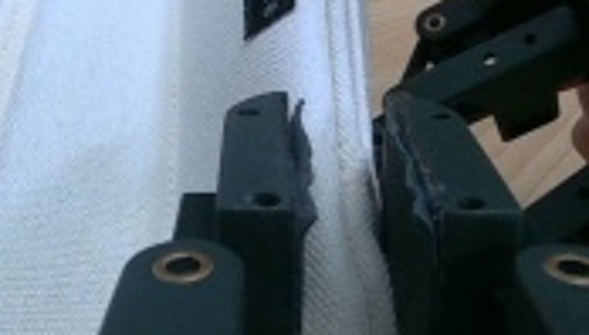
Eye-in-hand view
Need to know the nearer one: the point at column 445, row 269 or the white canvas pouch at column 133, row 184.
the point at column 445, row 269
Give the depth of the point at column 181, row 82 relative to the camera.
0.208 m
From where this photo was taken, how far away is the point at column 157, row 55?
0.218 m
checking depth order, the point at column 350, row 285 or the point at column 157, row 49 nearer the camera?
the point at column 350, row 285
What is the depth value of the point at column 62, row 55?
0.210 m
